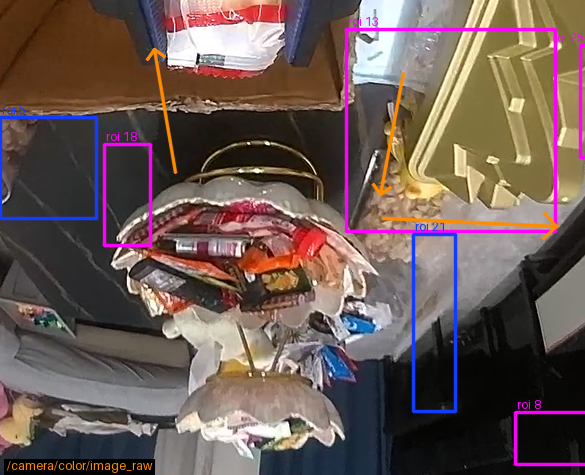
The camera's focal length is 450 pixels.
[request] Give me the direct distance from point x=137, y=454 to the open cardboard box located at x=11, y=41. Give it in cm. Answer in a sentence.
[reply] Point x=137, y=454 and the open cardboard box located at x=11, y=41 sit about 248.7 cm from each other.
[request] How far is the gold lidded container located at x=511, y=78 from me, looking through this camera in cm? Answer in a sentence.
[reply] In this image, the depth of the gold lidded container located at x=511, y=78 is roughly 24.1 cm.
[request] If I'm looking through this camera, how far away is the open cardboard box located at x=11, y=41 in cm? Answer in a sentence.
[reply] The camera is separated from the open cardboard box located at x=11, y=41 by 24.4 cm.
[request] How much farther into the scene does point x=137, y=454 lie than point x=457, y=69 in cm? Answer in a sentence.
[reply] The range offset of point x=137, y=454 beyond point x=457, y=69 is 193.8 cm.
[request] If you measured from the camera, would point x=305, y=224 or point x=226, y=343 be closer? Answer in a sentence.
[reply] In the comparison between point x=305, y=224 and point x=226, y=343, the closer to the camera is point x=305, y=224.
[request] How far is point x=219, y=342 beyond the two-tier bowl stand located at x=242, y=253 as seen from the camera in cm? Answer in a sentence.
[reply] From the viewpoint, point x=219, y=342 is farther than the two-tier bowl stand located at x=242, y=253 by approximately 31.0 cm.
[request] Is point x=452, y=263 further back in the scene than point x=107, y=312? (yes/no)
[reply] no
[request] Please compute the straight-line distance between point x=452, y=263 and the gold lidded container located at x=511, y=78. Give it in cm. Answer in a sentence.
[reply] The gold lidded container located at x=511, y=78 lies at a distance from point x=452, y=263 of about 22.4 cm.
